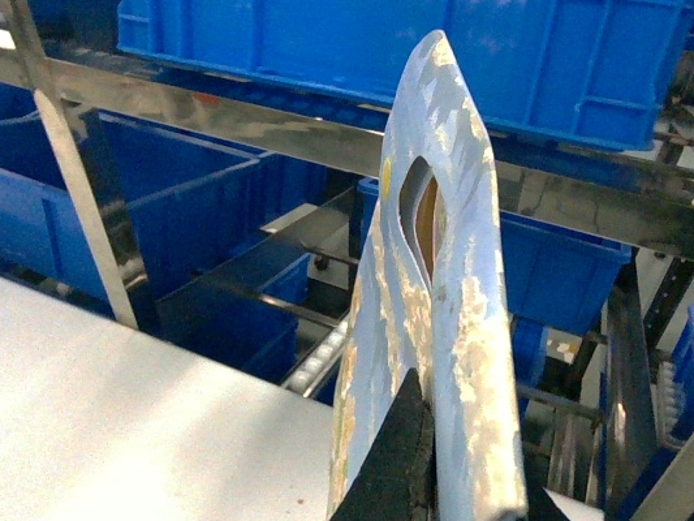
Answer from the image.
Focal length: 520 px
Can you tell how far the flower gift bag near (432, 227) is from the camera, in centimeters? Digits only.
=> 11.6
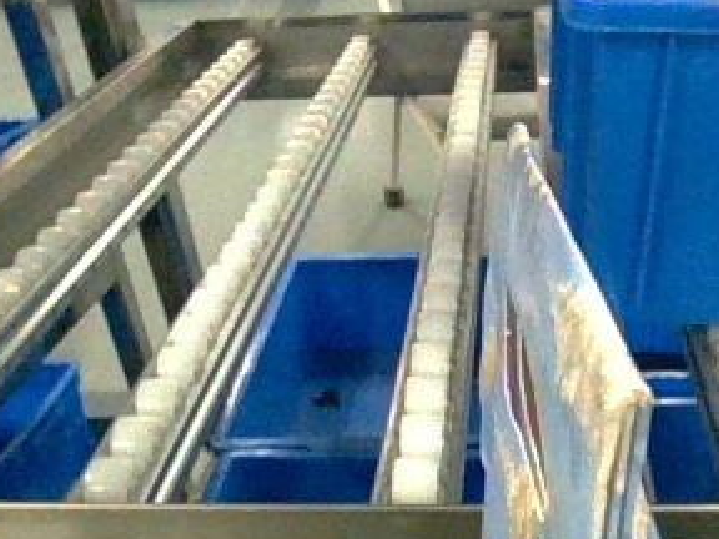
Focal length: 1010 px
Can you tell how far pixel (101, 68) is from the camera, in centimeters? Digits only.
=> 110.4
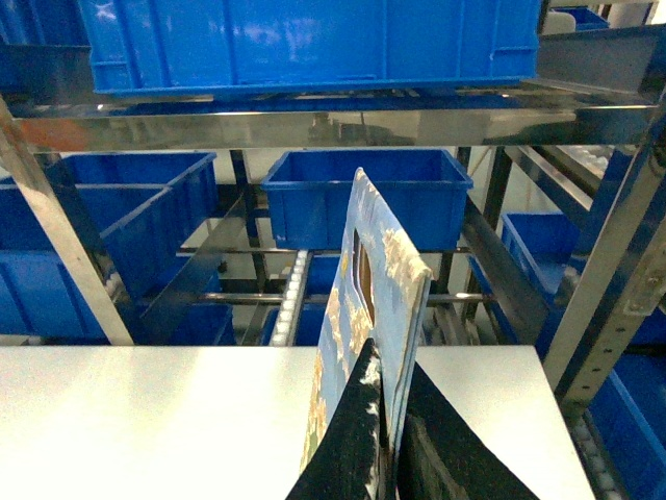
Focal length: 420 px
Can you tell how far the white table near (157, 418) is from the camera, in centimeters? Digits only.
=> 54.9
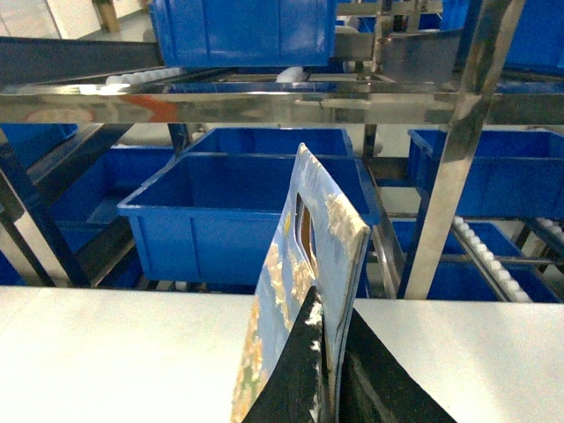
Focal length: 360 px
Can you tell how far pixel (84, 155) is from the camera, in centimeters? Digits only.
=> 77.7
